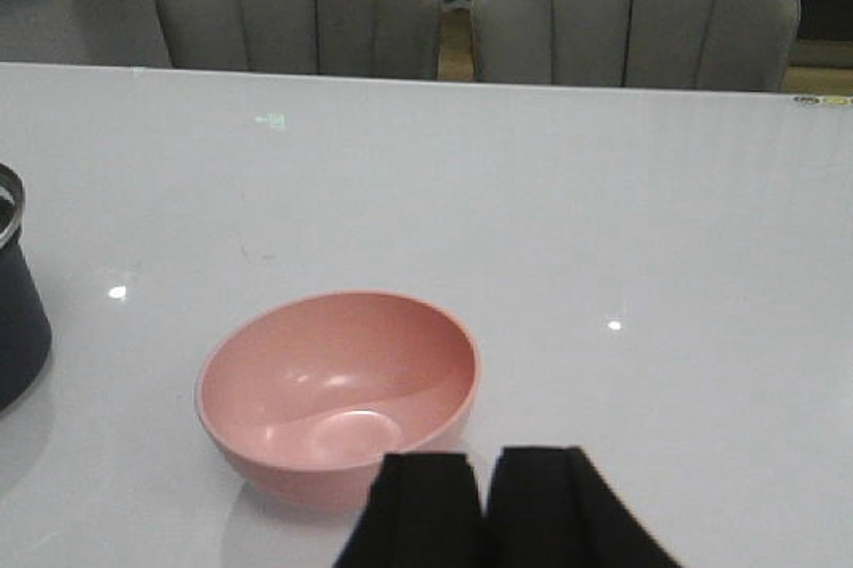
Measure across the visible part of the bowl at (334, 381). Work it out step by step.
True span ≈ 13.1 cm
Opposite edges: (229, 462), (452, 319)
Span in pixels = sqrt((452 - 229)^2 + (462 - 319)^2) = 265 px
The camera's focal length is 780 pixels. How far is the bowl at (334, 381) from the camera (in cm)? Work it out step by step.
Depth = focal length * true span / span in pixels = 780 * 13.1 / 265 = 38.6 cm
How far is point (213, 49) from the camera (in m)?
1.33
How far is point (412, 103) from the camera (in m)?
0.83
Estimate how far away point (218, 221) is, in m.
0.62
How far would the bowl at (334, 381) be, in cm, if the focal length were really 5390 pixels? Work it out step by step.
Depth = focal length * true span / span in pixels = 5390 * 13.1 / 265 = 266.4 cm
